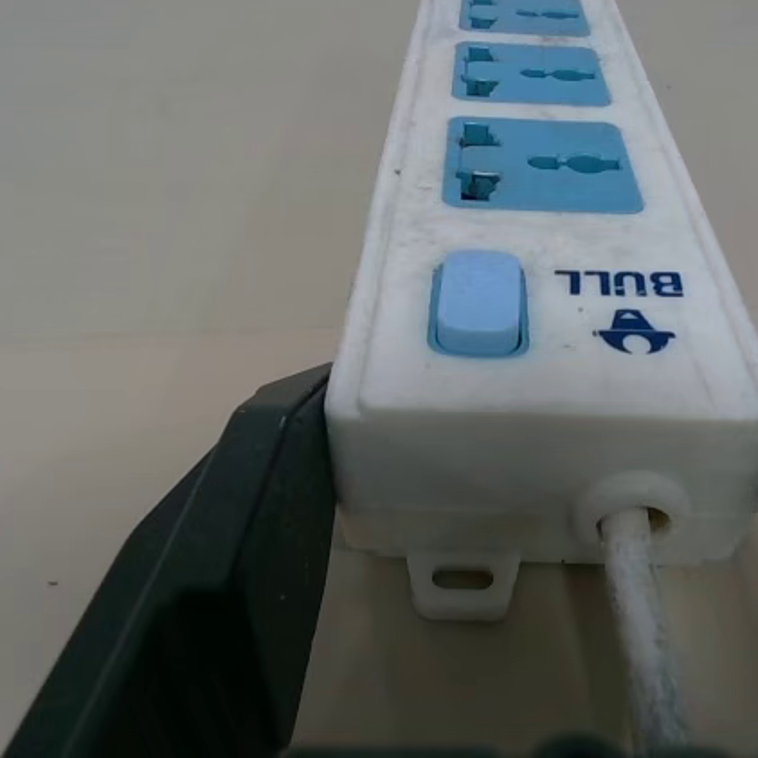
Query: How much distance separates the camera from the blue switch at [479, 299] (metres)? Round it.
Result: around 0.09 m
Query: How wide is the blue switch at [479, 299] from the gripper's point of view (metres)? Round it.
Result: around 0.01 m
